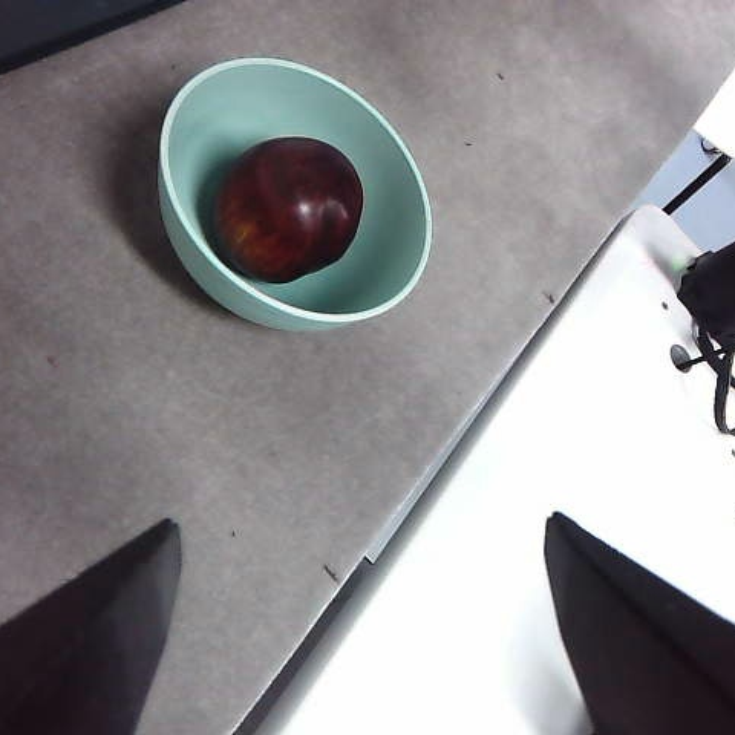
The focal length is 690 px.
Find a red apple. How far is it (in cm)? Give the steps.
Position in the image: (290, 198)
Edge pixels: (216, 210), (360, 210)
Apparent size = 360 − 216 = 144 px
Real size ≈ 6.1 cm
Distance = focal length × real size ÷ apparent size = 690 × 6.1 ÷ 144 = 29.2 cm
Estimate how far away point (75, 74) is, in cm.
31.3
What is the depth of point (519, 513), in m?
0.35
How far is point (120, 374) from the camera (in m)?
0.28
